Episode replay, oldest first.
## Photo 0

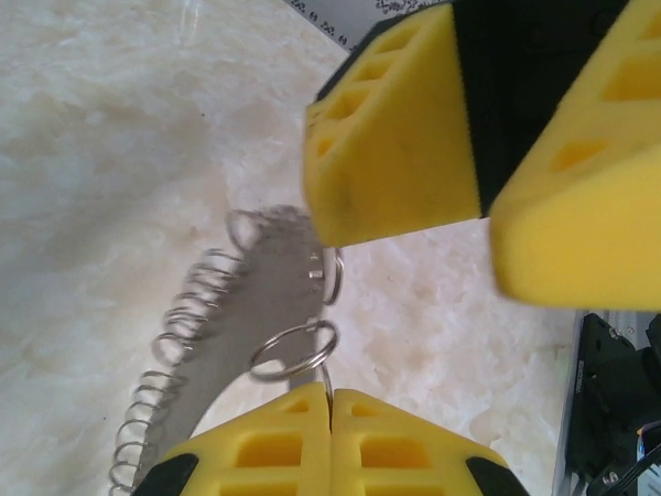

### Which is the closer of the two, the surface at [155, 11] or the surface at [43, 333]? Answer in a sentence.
Checking the surface at [155, 11] against the surface at [43, 333], the one with less depth is the surface at [43, 333].

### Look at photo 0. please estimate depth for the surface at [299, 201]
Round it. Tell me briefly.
The depth at the surface at [299, 201] is 0.41 metres.

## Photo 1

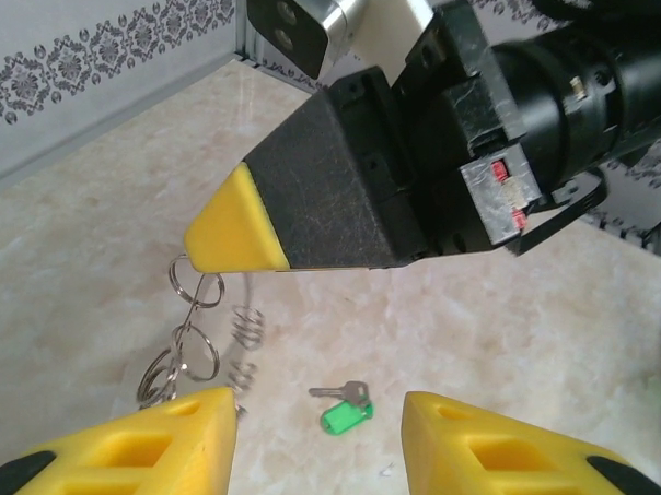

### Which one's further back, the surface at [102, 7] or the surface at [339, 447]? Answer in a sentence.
As for the surface at [102, 7] and the surface at [339, 447], the farther away is the surface at [102, 7].

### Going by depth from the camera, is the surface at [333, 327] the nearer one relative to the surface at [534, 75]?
No

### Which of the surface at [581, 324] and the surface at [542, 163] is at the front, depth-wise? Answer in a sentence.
Weighing the surface at [581, 324] against the surface at [542, 163] for camera distance, the nearer is the surface at [542, 163].

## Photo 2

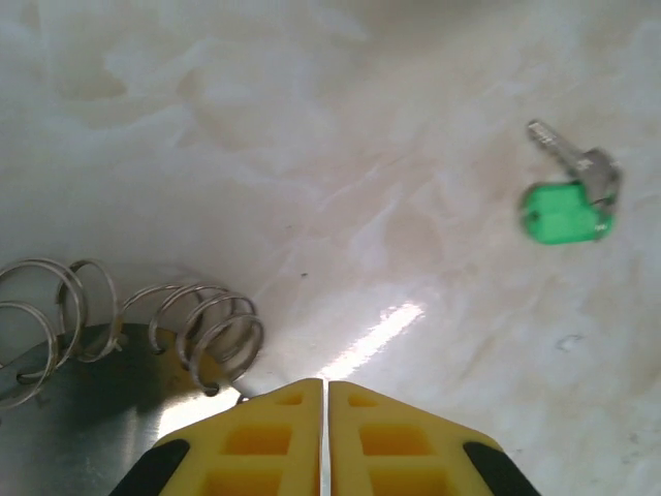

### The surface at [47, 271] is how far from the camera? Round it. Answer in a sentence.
Seen from the camera, the surface at [47, 271] lies at a depth of 0.10 metres.

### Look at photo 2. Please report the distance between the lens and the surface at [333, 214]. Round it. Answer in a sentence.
The distance from the camera to the surface at [333, 214] is 0.12 metres.

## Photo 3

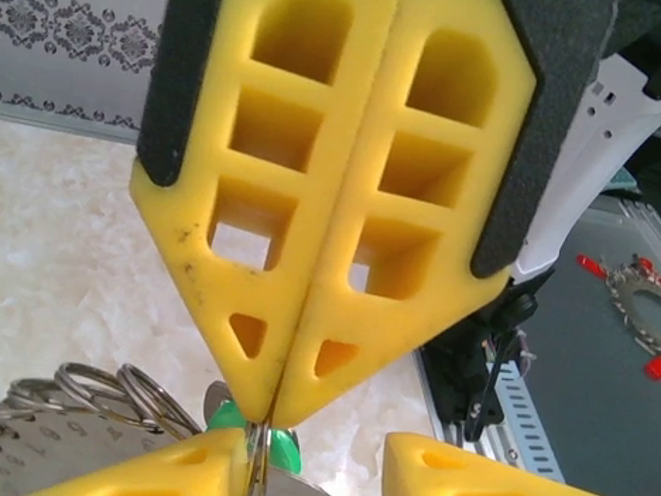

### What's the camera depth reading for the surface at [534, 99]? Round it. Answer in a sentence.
From the viewpoint of this photo, the surface at [534, 99] is 0.07 metres away.

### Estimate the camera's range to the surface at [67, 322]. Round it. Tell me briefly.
The depth at the surface at [67, 322] is 0.45 metres.

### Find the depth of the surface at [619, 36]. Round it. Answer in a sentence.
Looking through the camera, the surface at [619, 36] is about 0.10 metres away.

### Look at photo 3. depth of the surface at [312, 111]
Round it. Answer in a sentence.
The camera is separated from the surface at [312, 111] by 0.07 metres.

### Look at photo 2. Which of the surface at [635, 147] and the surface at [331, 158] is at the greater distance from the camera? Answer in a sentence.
Between the surface at [635, 147] and the surface at [331, 158], the one lying at greater depth is the surface at [635, 147].

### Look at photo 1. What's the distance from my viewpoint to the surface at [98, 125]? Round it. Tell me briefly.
The surface at [98, 125] sits 0.57 metres from the camera.

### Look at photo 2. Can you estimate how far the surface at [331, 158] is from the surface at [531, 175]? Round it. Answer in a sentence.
The straight-line distance between the surface at [531, 175] and the surface at [331, 158] is 0.08 metres.

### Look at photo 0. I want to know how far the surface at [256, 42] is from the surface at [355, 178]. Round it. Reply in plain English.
Straight-line distance, the surface at [256, 42] to the surface at [355, 178]: 0.49 metres.

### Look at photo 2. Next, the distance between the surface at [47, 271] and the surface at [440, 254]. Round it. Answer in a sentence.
The vector from the surface at [47, 271] to the surface at [440, 254] has a length of 0.11 metres.

